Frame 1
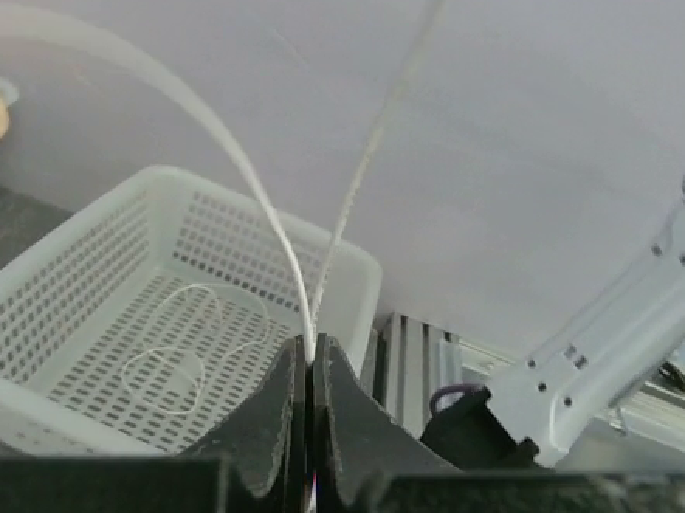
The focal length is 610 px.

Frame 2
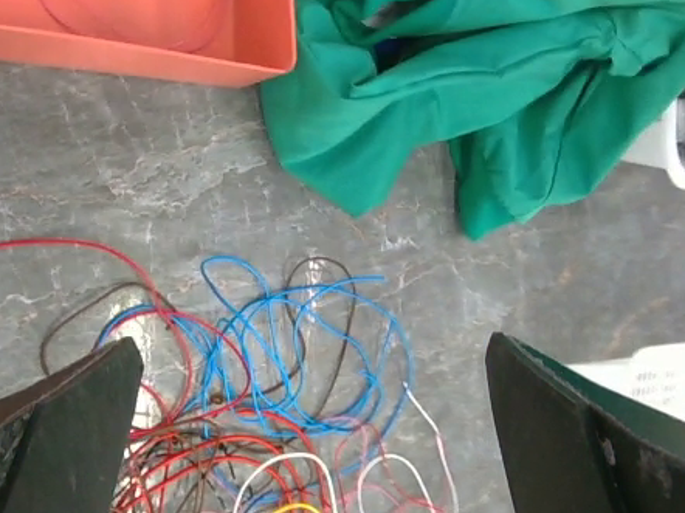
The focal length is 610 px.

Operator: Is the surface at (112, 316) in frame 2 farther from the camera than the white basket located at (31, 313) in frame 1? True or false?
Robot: False.
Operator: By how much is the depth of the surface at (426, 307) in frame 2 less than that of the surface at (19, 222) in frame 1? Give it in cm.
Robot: 16.7
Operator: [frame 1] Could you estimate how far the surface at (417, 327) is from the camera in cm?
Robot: 75.8
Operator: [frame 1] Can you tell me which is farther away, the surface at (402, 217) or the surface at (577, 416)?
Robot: surface at (402, 217)
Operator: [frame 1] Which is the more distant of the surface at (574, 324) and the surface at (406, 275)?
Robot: surface at (406, 275)
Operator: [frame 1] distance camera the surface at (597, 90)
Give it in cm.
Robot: 60.9
